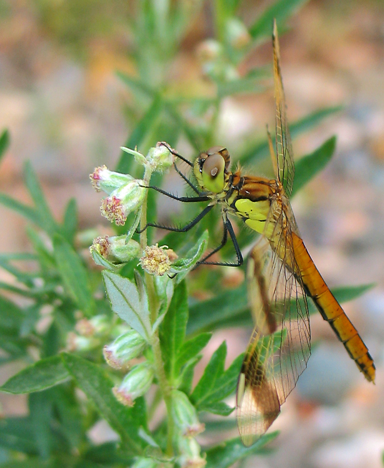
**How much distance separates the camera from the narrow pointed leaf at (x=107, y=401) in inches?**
3.3 in.

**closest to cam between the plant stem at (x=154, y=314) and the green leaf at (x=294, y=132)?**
The plant stem.

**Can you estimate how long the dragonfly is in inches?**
1.9 in.

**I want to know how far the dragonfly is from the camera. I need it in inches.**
3.7 in.

